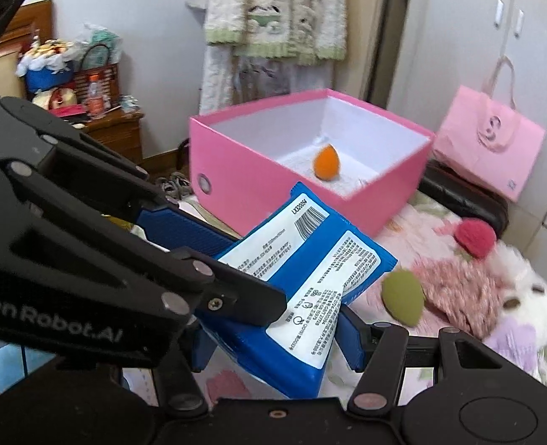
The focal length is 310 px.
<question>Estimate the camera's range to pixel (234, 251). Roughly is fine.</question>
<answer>0.14 m.</answer>
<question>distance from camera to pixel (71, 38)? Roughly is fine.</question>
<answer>0.98 m.</answer>
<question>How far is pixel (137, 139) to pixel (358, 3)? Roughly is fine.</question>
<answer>1.06 m.</answer>
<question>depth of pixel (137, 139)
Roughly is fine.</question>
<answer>1.14 m.</answer>
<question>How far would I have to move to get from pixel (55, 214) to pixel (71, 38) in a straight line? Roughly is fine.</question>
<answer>1.48 m.</answer>
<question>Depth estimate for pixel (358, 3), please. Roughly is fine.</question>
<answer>1.01 m.</answer>
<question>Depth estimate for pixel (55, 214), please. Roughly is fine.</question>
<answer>0.06 m.</answer>
